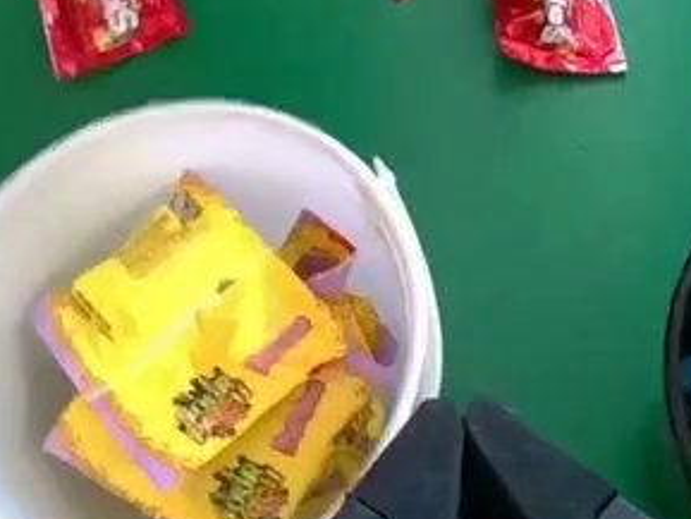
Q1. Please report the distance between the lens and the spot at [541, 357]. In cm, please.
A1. 31.1 cm

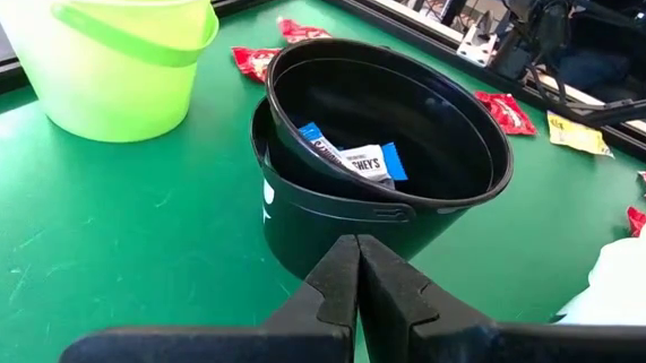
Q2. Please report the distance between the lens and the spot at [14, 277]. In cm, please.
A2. 19.9 cm

